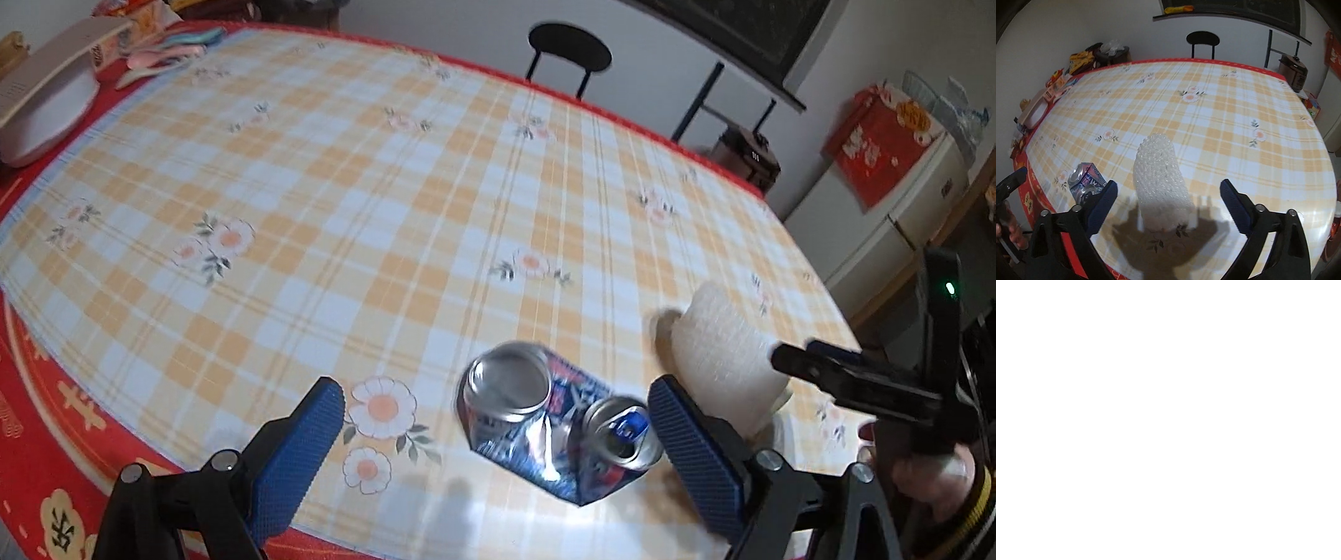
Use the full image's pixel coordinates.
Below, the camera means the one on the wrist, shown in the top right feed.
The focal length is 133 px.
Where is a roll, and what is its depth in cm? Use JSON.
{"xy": [1161, 181], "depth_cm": 14.5}
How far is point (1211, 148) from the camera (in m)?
0.215
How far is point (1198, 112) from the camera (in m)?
0.266
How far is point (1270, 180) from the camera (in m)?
0.159
